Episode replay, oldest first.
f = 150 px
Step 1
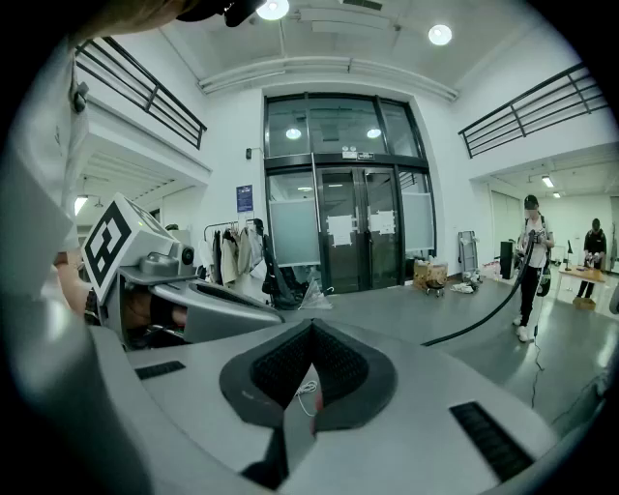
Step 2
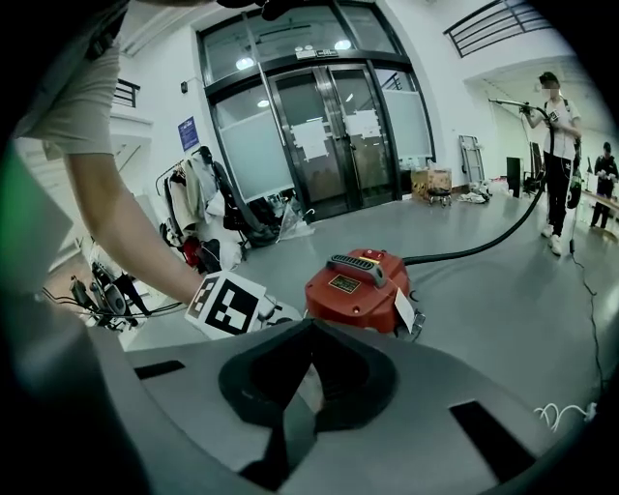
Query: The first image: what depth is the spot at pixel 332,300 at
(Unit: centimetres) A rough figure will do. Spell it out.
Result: two hundred fifty-eight centimetres
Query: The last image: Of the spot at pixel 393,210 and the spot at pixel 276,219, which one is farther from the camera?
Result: the spot at pixel 276,219
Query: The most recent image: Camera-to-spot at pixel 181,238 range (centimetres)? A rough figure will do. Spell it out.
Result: one hundred sixty-eight centimetres
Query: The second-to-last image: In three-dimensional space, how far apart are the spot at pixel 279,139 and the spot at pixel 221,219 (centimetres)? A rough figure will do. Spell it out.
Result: two hundred centimetres
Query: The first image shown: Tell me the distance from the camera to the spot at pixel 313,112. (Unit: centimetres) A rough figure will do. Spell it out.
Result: two hundred sixty-one centimetres
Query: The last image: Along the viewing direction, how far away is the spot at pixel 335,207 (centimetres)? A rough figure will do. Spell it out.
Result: two hundred forty centimetres
